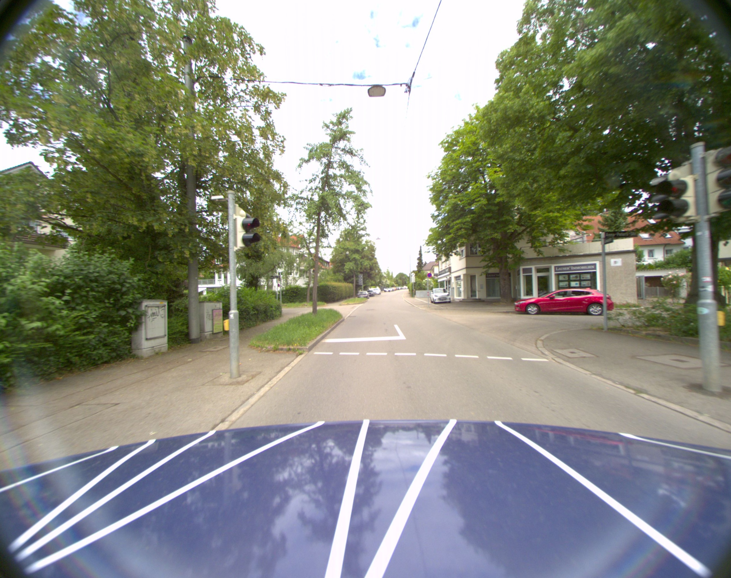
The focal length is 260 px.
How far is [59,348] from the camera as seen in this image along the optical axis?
4921 millimetres

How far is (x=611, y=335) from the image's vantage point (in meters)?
8.09

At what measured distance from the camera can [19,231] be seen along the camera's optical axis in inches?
186

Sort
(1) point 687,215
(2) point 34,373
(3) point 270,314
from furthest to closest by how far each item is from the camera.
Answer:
(3) point 270,314
(2) point 34,373
(1) point 687,215

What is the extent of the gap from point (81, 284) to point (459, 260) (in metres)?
26.8

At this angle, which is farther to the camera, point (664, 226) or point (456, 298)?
point (456, 298)

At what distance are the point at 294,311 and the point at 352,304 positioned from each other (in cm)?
794

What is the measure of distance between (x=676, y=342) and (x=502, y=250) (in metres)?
13.8

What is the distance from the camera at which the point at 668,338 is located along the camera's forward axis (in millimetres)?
6589

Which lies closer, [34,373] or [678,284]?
[34,373]

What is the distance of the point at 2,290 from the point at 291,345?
5254mm

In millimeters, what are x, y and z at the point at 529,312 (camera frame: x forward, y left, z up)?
(14561, -9218, -1174)

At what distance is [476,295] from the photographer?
2744 cm

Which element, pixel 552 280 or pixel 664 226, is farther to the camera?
pixel 552 280

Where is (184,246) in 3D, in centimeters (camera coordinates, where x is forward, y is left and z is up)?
(751, 533, 132)

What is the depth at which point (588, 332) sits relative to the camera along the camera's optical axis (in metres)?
9.46

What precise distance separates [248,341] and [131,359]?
3.49m

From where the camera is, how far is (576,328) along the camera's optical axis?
10.7m

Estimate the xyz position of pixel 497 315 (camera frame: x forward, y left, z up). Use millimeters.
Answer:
(17305, -8778, -1608)

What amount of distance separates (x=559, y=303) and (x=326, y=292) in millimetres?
26022

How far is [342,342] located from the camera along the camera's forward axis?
876 cm

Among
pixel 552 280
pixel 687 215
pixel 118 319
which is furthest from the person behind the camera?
pixel 552 280

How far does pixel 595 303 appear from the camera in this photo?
43.0ft
